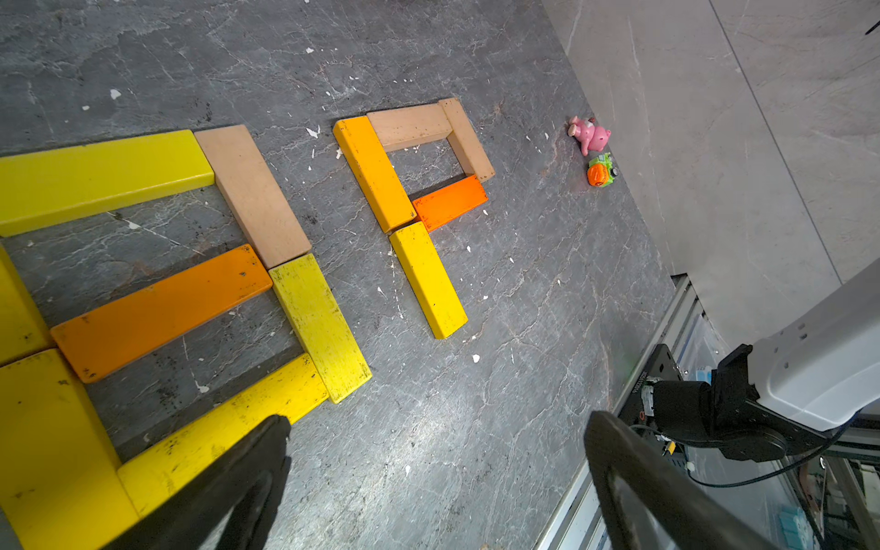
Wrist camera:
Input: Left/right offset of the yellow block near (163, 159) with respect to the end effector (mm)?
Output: Left: 156 mm
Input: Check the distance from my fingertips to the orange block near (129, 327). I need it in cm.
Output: 16.2 cm
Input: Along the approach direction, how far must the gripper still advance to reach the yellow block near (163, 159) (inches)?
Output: 4.7 in
